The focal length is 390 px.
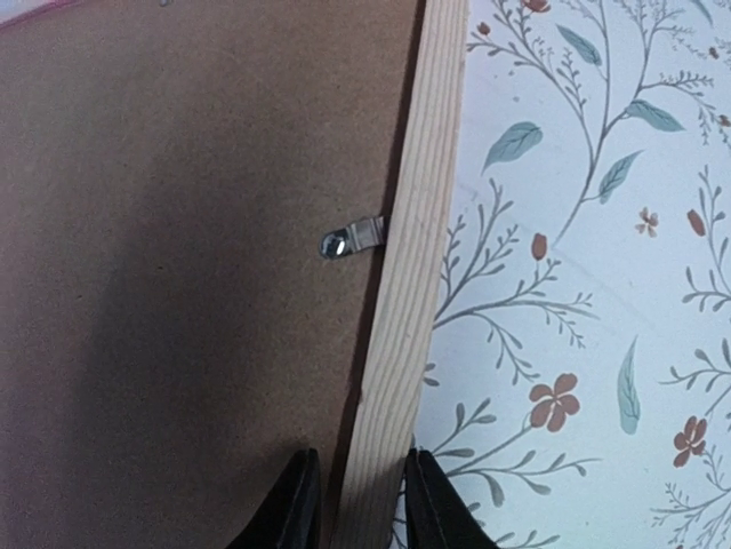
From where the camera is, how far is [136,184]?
114mm

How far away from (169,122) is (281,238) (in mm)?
60

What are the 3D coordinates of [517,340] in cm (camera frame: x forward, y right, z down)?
(10.8, 4.6, 2.1)

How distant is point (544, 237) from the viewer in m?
0.11

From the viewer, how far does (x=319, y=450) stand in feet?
0.33

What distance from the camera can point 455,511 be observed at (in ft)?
0.21

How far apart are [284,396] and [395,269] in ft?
0.15

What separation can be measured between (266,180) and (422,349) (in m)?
0.07

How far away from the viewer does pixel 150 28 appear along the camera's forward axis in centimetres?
12.5

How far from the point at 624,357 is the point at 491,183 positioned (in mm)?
71

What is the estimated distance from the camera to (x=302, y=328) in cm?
10.6

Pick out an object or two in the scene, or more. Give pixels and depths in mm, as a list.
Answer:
- pale wooden rail (417, 229): 108 mm

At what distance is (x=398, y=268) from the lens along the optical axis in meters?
0.11

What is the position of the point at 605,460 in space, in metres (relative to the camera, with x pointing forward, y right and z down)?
(0.099, 0.079, 0.062)

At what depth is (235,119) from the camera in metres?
0.12
